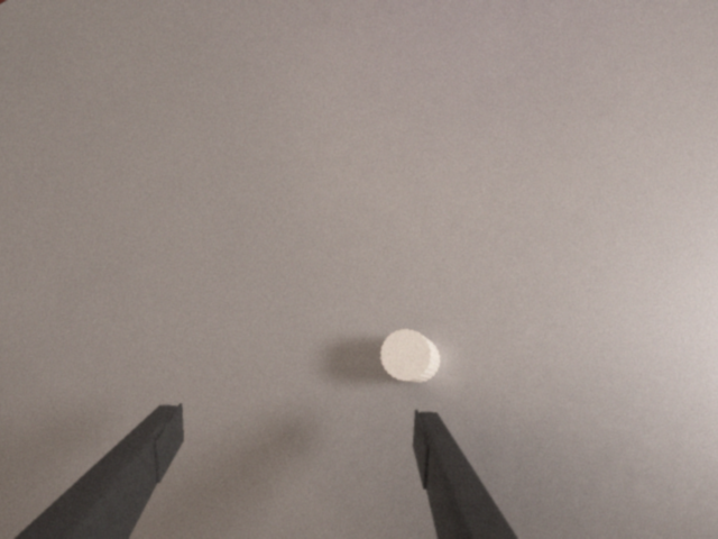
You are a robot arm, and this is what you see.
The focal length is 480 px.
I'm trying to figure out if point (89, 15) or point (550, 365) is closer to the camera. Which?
point (550, 365)

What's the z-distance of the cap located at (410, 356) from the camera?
approx. 0.155 m

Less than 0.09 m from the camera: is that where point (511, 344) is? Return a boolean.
false

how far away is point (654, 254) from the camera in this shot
approx. 0.163 m

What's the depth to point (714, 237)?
approx. 0.159 m

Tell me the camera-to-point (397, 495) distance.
approx. 0.167 m

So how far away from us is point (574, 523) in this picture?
approx. 0.151 m

